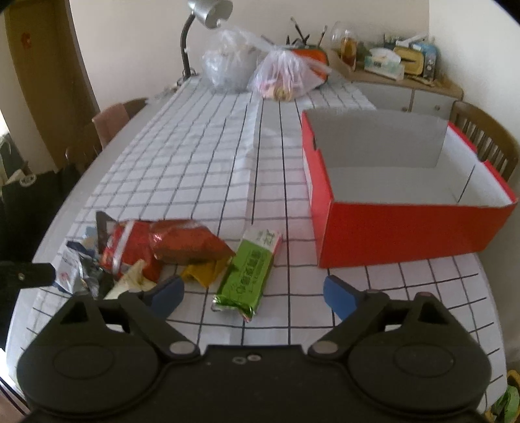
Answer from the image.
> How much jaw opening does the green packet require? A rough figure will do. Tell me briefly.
Close to 44 mm.
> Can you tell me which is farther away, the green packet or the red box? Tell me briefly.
My answer is the red box.
